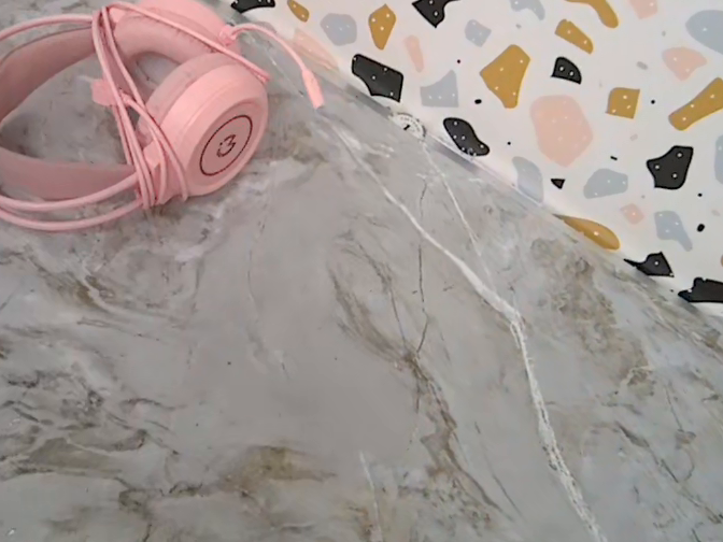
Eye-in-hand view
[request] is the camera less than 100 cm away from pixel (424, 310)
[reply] yes
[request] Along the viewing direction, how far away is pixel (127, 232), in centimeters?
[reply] 51.2 cm
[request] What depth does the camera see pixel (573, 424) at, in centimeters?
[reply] 53.2 cm
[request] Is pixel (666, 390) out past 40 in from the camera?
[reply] no
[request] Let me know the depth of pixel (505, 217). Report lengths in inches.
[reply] 24.8 in
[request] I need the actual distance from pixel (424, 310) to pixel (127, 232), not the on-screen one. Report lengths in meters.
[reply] 0.224 m
